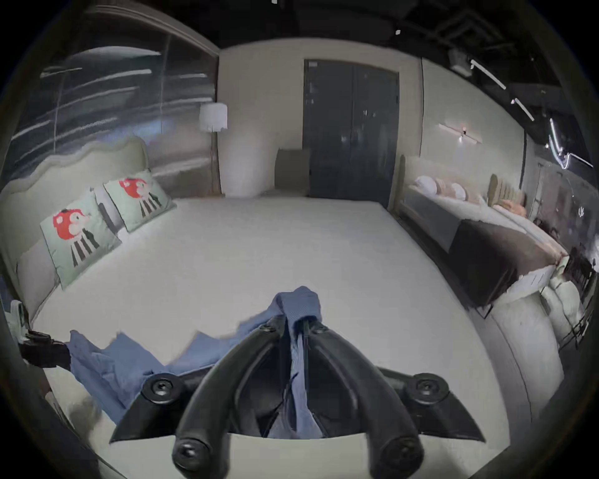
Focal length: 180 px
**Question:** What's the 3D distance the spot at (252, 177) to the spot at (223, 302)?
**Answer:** Around 254.4 centimeters

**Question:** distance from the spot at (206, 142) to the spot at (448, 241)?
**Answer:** Around 324.8 centimeters

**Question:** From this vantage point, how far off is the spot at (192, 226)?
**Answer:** Around 76.9 centimeters

